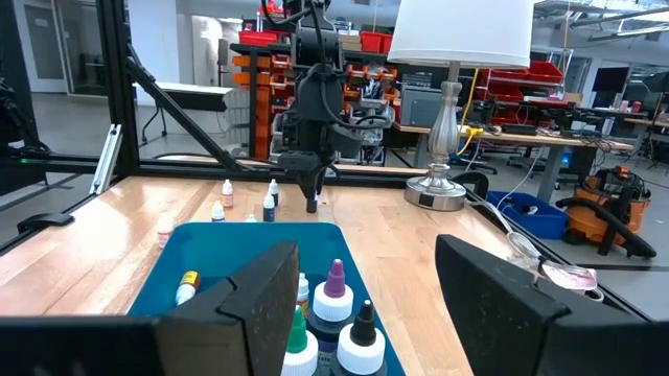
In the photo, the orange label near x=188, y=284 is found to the left of the gripper.
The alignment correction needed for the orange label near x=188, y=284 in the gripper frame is 16.5 centimetres to the left and 16.4 centimetres down.
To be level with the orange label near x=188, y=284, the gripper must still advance 20.2 centimetres.
